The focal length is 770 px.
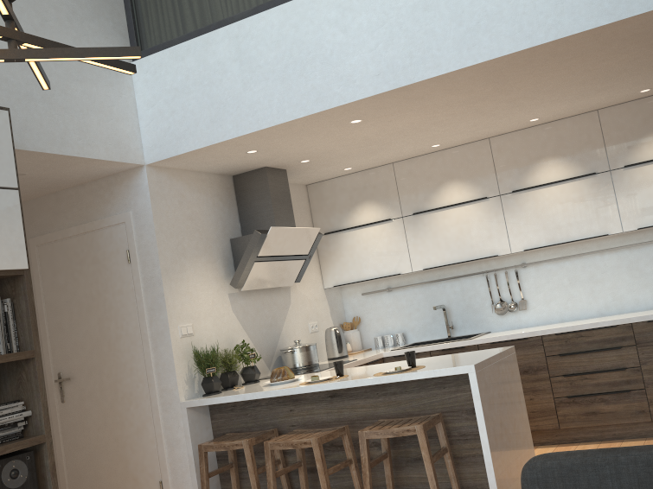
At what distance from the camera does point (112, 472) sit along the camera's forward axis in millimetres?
5222

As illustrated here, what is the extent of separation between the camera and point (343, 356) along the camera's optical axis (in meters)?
6.37

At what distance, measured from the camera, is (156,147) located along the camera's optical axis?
16.5ft

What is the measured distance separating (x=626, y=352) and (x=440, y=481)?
6.14ft

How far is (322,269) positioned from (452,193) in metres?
1.38

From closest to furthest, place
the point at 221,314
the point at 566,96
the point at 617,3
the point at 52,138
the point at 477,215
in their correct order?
the point at 617,3
the point at 52,138
the point at 566,96
the point at 221,314
the point at 477,215

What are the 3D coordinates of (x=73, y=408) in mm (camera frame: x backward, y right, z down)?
(-5388, -1732, 1124)

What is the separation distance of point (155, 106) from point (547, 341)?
127 inches

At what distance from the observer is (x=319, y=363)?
20.6 ft

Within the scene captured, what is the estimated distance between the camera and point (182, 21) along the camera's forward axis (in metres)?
4.98

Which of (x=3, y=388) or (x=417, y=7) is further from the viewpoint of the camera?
(x=417, y=7)

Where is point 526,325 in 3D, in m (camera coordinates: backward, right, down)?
(-6.27, 1.65, 0.67)

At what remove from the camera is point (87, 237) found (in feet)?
17.5

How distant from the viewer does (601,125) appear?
18.6 ft

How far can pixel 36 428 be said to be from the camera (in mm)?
3664

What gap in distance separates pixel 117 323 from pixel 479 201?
2916mm

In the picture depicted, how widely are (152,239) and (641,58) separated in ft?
10.6

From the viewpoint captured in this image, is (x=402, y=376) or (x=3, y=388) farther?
(x=402, y=376)

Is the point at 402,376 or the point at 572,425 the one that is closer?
the point at 402,376

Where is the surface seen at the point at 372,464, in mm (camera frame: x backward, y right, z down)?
(-4151, 248, 1184)

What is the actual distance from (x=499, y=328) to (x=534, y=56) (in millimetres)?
2928

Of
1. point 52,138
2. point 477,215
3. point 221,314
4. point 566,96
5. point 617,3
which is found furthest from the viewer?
point 477,215

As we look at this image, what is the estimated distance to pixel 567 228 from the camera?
19.0 ft
